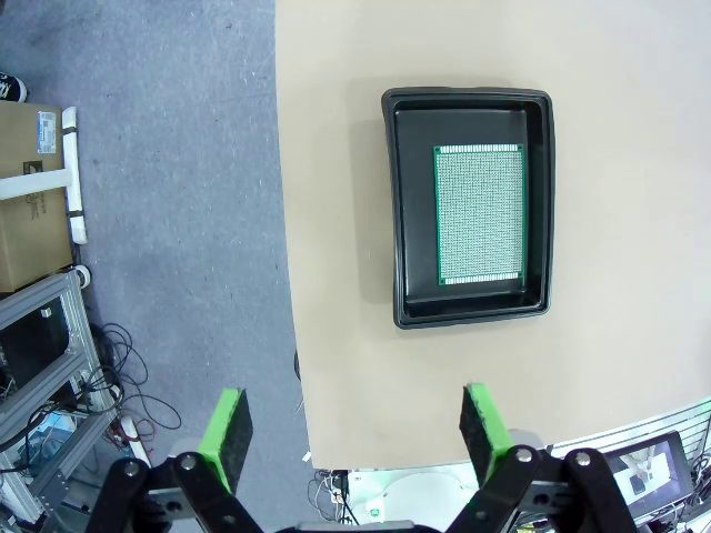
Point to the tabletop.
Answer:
(622, 167)

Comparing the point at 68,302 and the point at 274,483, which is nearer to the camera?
the point at 68,302

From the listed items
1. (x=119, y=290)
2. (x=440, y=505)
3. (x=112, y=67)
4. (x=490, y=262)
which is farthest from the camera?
(x=119, y=290)

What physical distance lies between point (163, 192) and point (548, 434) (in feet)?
4.052

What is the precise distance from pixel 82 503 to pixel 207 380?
1318mm

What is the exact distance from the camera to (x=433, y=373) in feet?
1.227

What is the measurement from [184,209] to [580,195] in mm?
1163

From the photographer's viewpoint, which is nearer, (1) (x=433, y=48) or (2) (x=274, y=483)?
(1) (x=433, y=48)

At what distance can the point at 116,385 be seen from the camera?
1.331 m

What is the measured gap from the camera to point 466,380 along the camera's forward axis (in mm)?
377

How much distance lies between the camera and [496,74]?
0.970 feet

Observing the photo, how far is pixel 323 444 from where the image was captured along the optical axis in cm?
39.8

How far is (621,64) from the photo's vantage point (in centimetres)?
28.7

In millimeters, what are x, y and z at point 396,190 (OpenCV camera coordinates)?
(30, -60, 291)

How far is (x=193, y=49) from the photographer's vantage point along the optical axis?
104.8 centimetres

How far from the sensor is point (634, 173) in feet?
1.042

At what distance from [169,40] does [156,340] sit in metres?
1.050

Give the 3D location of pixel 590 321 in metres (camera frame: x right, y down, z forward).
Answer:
(0.242, 0.051, 0.361)
